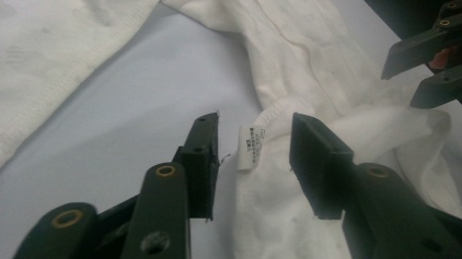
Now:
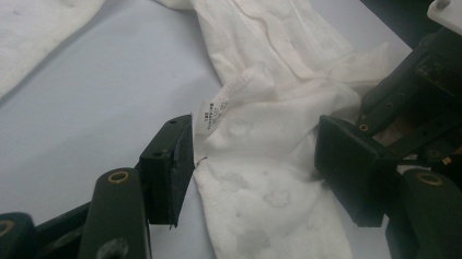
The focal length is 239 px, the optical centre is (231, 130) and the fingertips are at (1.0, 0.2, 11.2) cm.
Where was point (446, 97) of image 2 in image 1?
out of view
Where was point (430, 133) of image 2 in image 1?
out of view
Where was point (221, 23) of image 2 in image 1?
[272, 52]
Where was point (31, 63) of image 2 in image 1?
[60, 95]
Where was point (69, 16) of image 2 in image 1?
[105, 37]
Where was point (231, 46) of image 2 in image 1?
[278, 77]
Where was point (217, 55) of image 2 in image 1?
[264, 87]
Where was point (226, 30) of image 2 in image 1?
[275, 59]
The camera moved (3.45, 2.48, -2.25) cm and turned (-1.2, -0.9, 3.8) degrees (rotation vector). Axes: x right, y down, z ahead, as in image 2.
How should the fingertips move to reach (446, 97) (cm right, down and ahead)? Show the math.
Same point in image 1: out of view, so can't triangulate
Depth ≈ 14.4 cm
Right of the camera = (x − centre x) × depth / focal length = (446 − 231) × 14.4 / 239 = 13.0 cm
Down from the camera = (y − centre y) × depth / focal length = (97 − 130) × 14.4 / 239 = -2.0 cm
Offset = (right, down, depth) − fingertips = (13.0, -2.0, 14.4) − (1.0, 0.2, 11.2) = (12.0, -2.2, 3.2) cm
Between the fingers? no
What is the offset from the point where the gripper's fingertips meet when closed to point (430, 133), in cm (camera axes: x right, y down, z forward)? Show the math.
Same point in image 1: out of view, so can't triangulate
Depth ≈ 14.2 cm
Right of the camera ≈ 12.0 cm
Down from the camera ≈ 0.2 cm
Offset = (right, down, depth) − fingertips = (12.0, 0.2, 14.2) − (1.0, 0.2, 11.2) = (11.0, 0.0, 3.0) cm
Between the fingers? no
